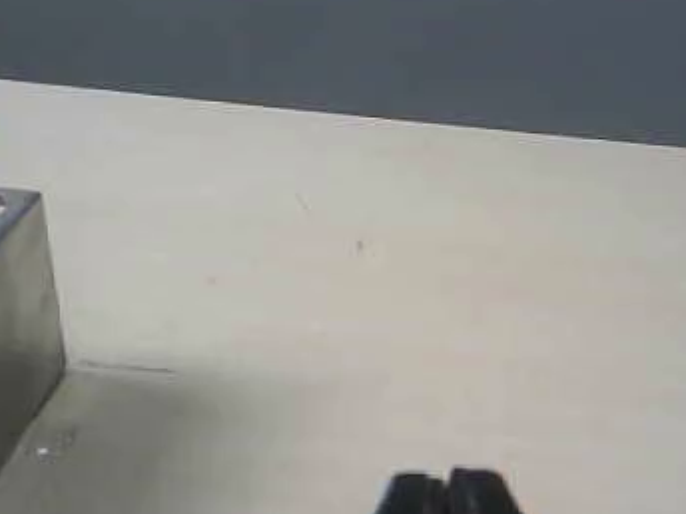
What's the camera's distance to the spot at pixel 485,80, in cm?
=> Approx. 92.1 cm.
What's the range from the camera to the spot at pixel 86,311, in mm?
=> Approx. 474 mm.
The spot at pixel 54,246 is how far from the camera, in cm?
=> Approx. 52.3 cm.
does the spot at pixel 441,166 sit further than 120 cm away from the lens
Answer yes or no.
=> No.
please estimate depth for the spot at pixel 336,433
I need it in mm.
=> Approx. 404 mm.
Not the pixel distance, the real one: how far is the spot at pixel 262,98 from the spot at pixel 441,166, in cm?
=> Approx. 41.4 cm.
